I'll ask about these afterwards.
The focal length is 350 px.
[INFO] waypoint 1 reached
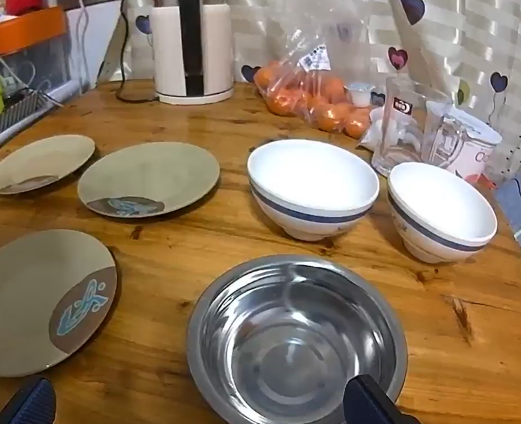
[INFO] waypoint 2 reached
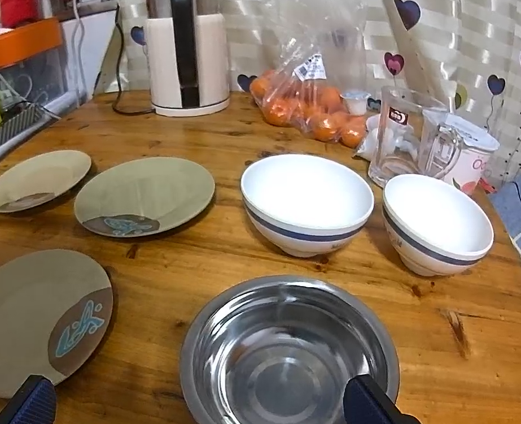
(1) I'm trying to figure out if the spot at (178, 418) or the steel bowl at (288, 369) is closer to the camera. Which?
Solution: The spot at (178, 418).
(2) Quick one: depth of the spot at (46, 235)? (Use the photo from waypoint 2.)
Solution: Around 0.314 m.
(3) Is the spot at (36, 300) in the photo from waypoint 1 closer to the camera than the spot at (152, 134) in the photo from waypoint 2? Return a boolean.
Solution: True
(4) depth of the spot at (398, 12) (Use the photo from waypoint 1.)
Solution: Around 0.579 m.
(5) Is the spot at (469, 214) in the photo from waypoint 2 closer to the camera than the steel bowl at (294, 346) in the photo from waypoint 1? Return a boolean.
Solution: False
